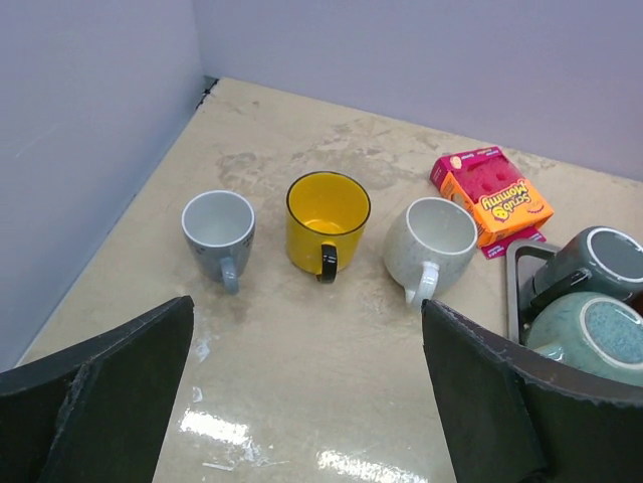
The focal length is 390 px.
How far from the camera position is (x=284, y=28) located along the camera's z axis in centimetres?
57.8

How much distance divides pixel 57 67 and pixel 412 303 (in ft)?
1.339

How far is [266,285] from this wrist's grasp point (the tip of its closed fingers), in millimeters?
298

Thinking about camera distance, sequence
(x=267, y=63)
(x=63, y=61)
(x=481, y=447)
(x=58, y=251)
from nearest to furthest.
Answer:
(x=481, y=447) < (x=63, y=61) < (x=58, y=251) < (x=267, y=63)

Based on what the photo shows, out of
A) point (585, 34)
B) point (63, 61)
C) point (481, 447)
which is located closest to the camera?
point (481, 447)

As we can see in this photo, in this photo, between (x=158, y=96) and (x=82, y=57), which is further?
(x=158, y=96)

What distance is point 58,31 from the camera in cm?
35.6

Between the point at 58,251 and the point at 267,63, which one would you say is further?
the point at 267,63

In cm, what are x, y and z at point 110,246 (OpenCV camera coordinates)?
(-24.7, 0.1, 44.1)

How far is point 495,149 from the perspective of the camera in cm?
56.5

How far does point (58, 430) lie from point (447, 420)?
0.331 ft

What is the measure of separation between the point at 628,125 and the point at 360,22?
424 mm

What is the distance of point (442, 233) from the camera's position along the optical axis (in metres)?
0.441

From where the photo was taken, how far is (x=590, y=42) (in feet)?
1.652

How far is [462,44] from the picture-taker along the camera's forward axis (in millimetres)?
540

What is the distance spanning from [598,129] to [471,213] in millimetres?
276

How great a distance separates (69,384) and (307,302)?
0.360m

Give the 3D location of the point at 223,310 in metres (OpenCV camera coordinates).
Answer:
(-0.111, 0.070, 0.415)

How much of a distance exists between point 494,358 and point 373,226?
0.422 meters

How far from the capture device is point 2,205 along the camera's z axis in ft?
1.111

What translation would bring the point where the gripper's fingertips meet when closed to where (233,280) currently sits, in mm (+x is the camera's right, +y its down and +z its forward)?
(-79, 8, 216)

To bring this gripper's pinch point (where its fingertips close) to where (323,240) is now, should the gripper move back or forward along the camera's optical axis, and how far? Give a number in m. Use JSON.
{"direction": "forward", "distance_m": 0.240}

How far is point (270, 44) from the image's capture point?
602 mm

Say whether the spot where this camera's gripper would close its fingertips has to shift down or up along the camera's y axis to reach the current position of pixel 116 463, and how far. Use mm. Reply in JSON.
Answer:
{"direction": "down", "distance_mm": 28}

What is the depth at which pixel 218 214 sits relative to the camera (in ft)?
1.292

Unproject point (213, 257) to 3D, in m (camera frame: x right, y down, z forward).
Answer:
(-0.108, 0.012, 0.370)
